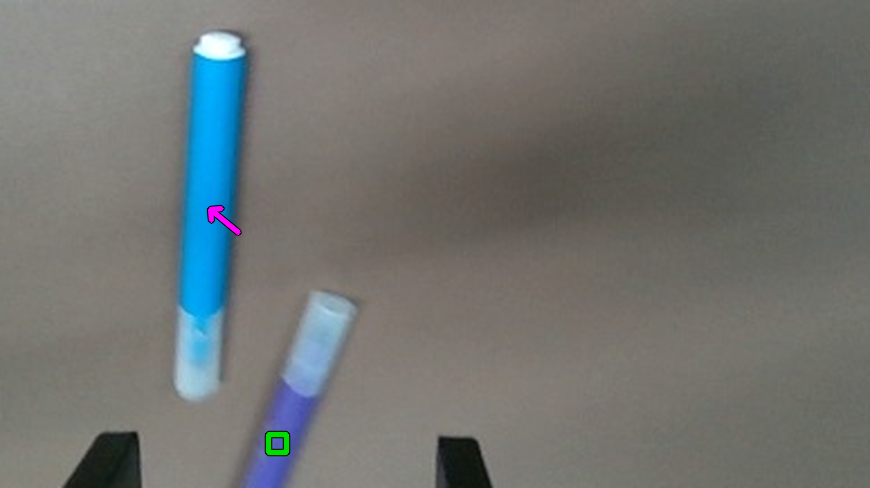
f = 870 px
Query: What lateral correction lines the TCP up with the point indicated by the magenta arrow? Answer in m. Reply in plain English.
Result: For the point indicated by the magenta arrow: 0.036 m to the left.
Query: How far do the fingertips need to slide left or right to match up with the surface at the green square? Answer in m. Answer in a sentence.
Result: It's 0.016 m to the left.
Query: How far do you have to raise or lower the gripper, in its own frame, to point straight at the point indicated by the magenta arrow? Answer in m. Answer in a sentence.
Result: Moving 0.029 m up aligns it.
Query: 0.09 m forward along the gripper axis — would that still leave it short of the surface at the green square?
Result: yes
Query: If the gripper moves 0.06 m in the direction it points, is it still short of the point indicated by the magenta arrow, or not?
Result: yes
